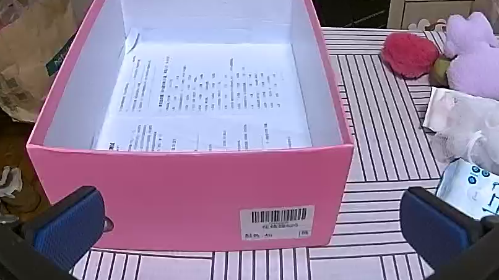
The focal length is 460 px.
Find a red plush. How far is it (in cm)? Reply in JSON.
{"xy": [408, 54], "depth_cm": 48.7}
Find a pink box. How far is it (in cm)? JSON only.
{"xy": [195, 101], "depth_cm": 46.8}
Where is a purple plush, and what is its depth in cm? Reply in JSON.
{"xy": [481, 68], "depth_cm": 42.4}
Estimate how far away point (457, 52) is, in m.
0.448
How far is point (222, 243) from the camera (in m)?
0.321
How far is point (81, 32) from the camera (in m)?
0.381
